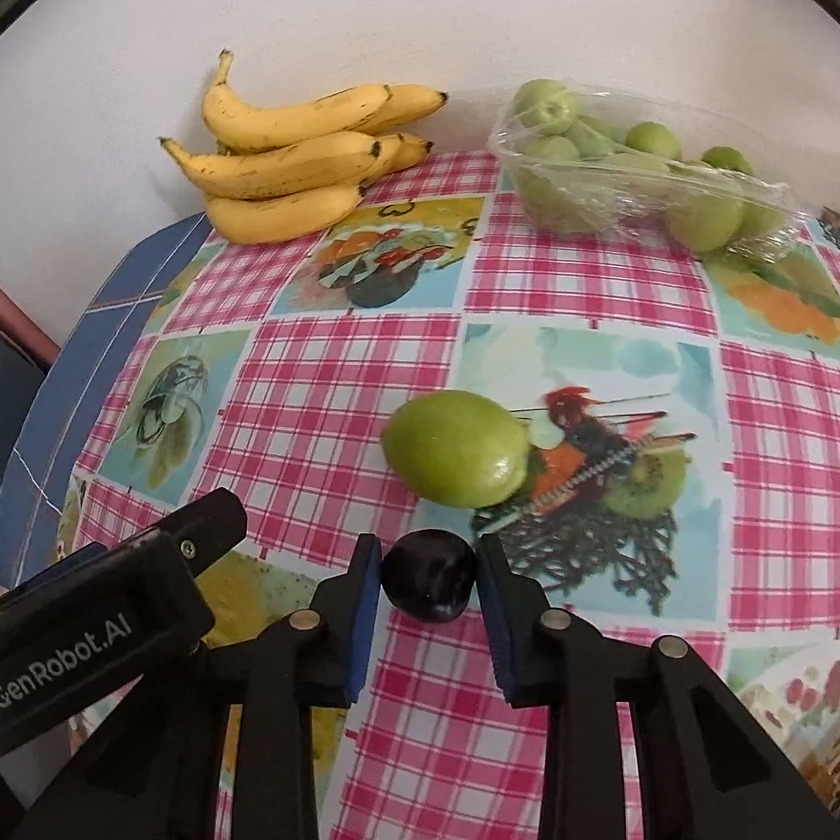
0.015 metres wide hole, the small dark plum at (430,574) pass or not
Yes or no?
No.
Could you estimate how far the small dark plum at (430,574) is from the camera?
Roughly 10.9 centimetres.
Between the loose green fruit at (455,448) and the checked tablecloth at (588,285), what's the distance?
Roughly 11.5 centimetres.
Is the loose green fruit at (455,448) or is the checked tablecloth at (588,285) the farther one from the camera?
The checked tablecloth.
